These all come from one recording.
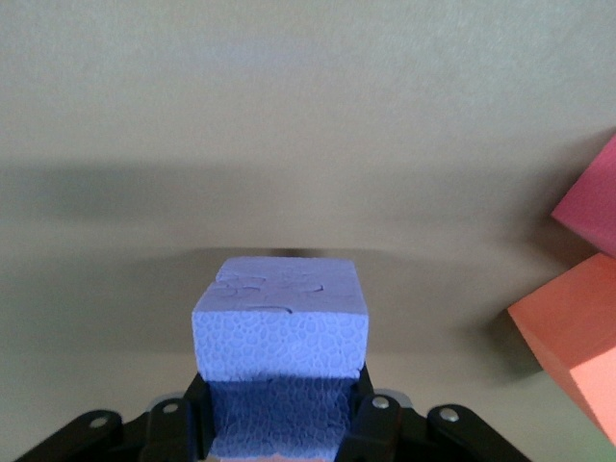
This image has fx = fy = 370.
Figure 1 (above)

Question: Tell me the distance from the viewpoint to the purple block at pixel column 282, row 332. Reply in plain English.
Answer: The photo places the purple block at pixel column 282, row 332 at a depth of 11.8 cm.

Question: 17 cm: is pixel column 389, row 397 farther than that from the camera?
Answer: no

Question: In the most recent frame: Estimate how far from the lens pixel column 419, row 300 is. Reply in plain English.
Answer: Pixel column 419, row 300 appears at a camera distance of 22.3 cm.

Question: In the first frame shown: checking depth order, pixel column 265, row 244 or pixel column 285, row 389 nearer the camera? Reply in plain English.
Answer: Of pixel column 265, row 244 and pixel column 285, row 389, the lower depth value goes to pixel column 285, row 389.

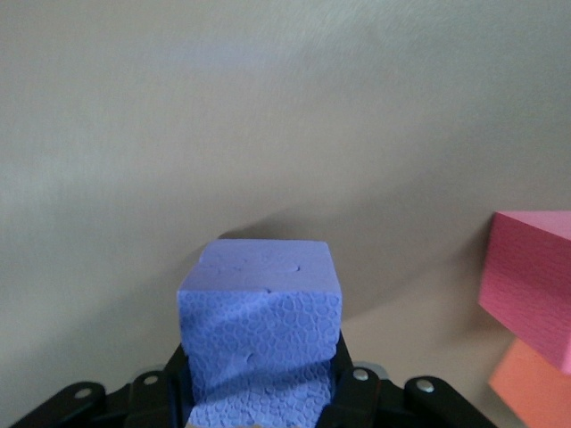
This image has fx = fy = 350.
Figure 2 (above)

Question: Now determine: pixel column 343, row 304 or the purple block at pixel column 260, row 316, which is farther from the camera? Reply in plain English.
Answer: Comparing how far pixel column 343, row 304 and the purple block at pixel column 260, row 316 are from the camera, the farther is pixel column 343, row 304.

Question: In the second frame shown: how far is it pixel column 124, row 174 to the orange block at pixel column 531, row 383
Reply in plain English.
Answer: The 3D distance between pixel column 124, row 174 and the orange block at pixel column 531, row 383 comes to 25.5 cm.

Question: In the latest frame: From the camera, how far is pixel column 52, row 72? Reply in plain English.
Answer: In camera coordinates, pixel column 52, row 72 has a depth of 15.1 cm.

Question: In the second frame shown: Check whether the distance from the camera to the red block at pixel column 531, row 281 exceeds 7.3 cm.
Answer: yes

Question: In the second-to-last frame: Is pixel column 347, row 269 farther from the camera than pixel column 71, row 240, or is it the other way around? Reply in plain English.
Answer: Of pixel column 347, row 269 and pixel column 71, row 240, the more remote from the camera is pixel column 71, row 240.

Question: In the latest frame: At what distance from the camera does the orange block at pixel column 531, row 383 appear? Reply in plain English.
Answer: Relative to the camera, the orange block at pixel column 531, row 383 sits at a depth of 20.2 cm.

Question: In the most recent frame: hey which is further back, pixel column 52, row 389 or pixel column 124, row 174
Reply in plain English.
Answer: Checking pixel column 52, row 389 against pixel column 124, row 174, the farther from the camera turns out to be pixel column 52, row 389.

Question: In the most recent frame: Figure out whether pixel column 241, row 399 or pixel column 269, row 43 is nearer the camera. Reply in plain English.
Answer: Depth-wise, of pixel column 269, row 43 and pixel column 241, row 399, the nearer is pixel column 241, row 399.

